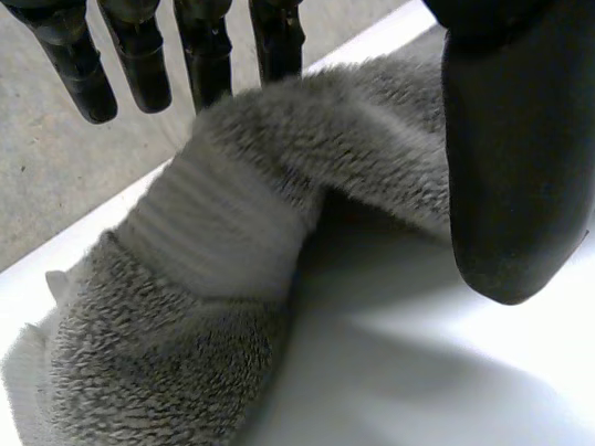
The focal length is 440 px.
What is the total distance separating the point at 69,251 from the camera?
1.720 feet

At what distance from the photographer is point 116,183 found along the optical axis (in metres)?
0.656

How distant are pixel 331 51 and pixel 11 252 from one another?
25.67 inches

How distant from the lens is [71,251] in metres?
0.520

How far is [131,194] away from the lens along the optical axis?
24.84 inches

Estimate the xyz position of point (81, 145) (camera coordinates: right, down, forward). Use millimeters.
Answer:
(-315, -114, 622)

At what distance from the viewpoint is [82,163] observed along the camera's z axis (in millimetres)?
626

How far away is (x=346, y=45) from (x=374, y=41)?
0.061 metres

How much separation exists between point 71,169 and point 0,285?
0.186 metres

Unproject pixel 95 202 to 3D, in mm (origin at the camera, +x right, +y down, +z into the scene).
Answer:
(-303, -31, 641)

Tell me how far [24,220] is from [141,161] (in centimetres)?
18.4

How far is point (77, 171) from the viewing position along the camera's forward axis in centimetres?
62.3

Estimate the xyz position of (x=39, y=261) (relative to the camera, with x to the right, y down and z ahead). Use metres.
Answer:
(-0.336, 0.050, 0.549)

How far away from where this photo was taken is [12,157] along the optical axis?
574 mm

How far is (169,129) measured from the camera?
2.278 feet

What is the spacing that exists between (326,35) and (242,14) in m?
0.182

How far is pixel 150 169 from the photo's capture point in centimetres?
68.4
